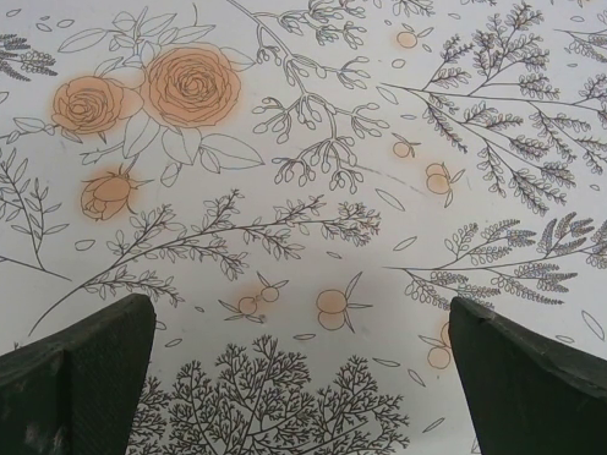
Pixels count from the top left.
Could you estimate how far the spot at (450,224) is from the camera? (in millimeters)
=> 191 millimeters
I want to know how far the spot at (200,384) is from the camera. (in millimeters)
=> 162 millimeters
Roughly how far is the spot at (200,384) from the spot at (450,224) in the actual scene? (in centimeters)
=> 11.3 centimeters
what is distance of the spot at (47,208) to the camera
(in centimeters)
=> 17.5 centimeters
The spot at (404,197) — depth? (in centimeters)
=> 19.3 centimeters
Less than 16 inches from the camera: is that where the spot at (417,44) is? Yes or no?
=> yes
